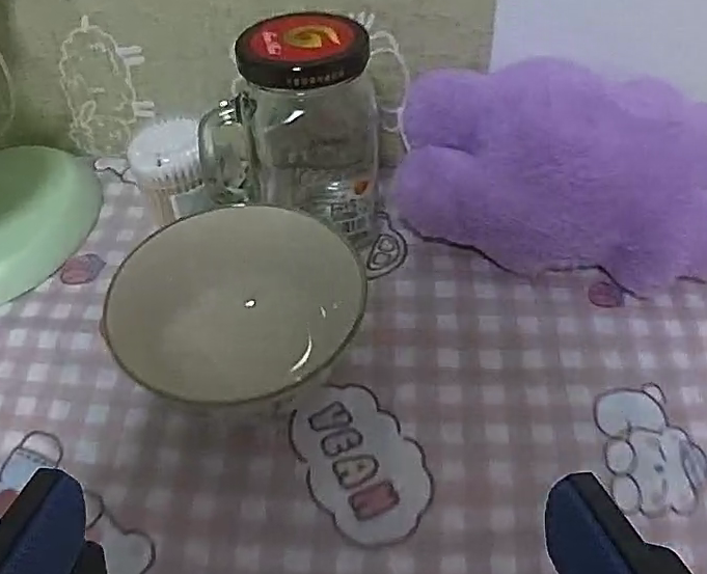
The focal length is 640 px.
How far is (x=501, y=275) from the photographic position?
1.291 ft

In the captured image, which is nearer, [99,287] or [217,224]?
[217,224]

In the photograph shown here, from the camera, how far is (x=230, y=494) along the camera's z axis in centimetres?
30.0

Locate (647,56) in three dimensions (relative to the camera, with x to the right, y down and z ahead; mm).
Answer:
(198, -154, 378)

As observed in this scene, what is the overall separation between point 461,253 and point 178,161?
186 mm

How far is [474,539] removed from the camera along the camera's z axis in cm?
28.4

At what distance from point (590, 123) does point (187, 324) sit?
0.252 meters

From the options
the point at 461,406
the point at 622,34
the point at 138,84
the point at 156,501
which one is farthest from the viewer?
the point at 138,84

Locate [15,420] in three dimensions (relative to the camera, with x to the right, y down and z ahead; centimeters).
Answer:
(-19.4, 7.7, 32.6)

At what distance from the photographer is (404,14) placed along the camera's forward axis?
0.384m

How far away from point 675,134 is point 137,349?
323 millimetres

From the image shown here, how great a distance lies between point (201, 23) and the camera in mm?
402

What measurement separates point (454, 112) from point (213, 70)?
174 mm

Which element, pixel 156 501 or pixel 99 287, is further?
pixel 99 287

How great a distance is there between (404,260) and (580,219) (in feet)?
0.374

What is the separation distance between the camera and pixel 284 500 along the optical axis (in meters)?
0.298

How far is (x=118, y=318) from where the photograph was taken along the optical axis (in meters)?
0.293

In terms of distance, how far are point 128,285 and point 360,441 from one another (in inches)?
5.59

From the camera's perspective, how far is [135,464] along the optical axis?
31.1cm

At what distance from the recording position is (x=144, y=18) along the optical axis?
1.317 feet

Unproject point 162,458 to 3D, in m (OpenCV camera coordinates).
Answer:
(-0.099, 0.089, 0.314)

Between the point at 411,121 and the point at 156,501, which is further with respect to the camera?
the point at 411,121

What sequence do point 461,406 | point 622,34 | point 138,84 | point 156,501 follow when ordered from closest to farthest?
point 156,501, point 461,406, point 622,34, point 138,84
